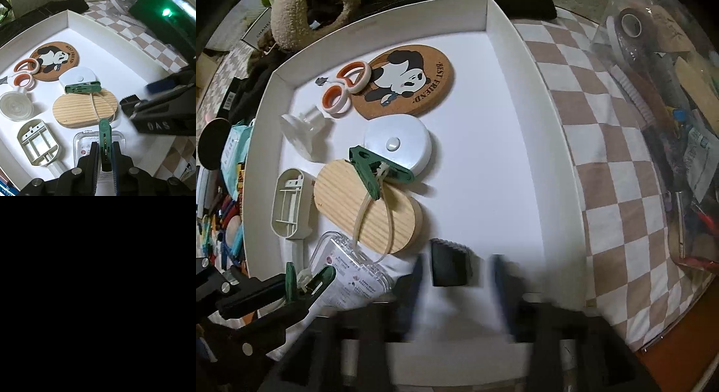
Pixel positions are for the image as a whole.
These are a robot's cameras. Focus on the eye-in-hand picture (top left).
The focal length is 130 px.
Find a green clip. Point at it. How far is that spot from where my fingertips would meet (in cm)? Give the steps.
Where the fingertips would meet: pixel (103, 146), depth ≈ 13.1 cm
Green clip: pixel (104, 137), depth ≈ 11.6 cm
Ahead = object depth - fingertip depth = 11.6 - 13.1 = -1.5 cm
Right of the fingertips ≈ 0.1 cm
Down from the fingertips ≈ -1.3 cm
Straight-line distance = √(ahead² + right² + down²) = √((-1.5)² + 0.1² + (-1.3)²) = 2.0 cm
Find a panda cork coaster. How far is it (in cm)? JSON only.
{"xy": [55, 60], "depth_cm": 20.7}
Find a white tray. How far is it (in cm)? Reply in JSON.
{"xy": [16, 37], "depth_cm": 17.0}
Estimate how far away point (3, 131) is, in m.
0.162
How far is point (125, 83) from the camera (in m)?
0.228
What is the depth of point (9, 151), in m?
0.154
